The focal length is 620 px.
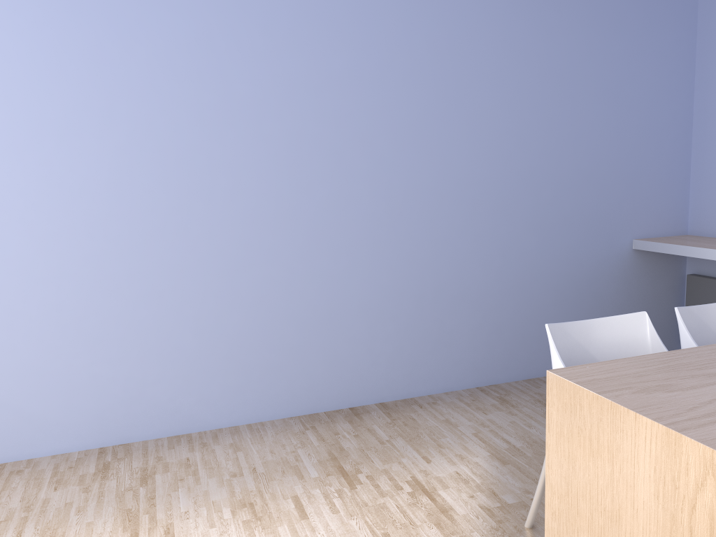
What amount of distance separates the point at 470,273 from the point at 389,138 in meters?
0.94

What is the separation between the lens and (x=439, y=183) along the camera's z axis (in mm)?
3567

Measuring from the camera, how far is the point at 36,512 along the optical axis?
255 cm

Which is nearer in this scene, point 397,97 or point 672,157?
point 397,97

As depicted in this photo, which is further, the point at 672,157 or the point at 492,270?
the point at 672,157

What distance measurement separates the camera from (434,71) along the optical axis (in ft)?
11.4

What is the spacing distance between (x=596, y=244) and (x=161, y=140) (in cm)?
271

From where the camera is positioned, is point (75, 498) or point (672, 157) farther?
point (672, 157)

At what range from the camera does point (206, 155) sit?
313 cm

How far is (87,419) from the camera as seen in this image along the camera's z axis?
312 centimetres

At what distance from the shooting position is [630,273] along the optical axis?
161 inches

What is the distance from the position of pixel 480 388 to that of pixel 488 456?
924 mm

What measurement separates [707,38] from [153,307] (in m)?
3.74

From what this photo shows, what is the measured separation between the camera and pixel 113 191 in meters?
3.02

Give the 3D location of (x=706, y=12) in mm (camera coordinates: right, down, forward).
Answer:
(2210, -1621, 3932)

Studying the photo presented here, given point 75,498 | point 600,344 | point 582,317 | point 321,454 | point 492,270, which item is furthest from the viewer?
point 582,317

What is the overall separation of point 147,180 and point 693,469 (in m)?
2.60

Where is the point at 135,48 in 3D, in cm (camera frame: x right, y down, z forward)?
(-106, -105, 296)

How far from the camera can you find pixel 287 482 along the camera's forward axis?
273cm

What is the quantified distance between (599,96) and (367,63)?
1.53 meters

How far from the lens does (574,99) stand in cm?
378

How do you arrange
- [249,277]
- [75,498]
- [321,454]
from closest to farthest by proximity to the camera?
[75,498] < [321,454] < [249,277]

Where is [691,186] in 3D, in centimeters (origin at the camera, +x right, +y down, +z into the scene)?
(223, -55, 415)
